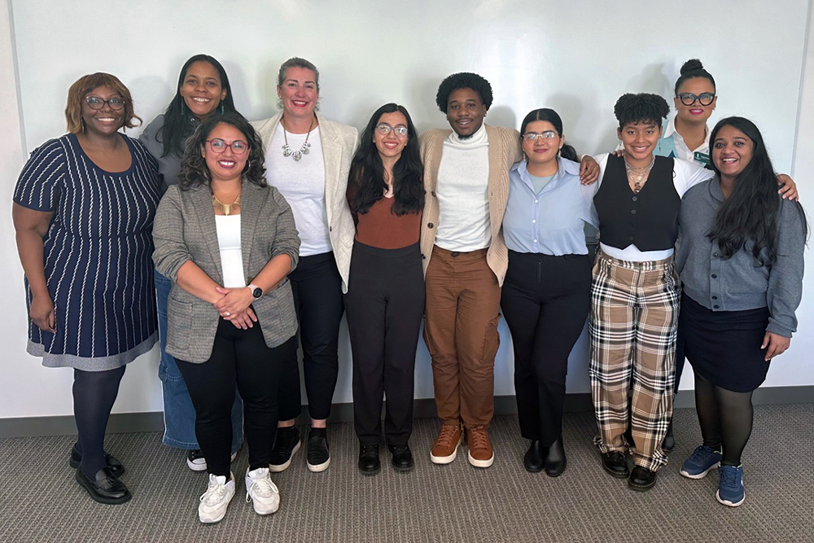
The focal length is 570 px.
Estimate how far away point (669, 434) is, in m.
2.90
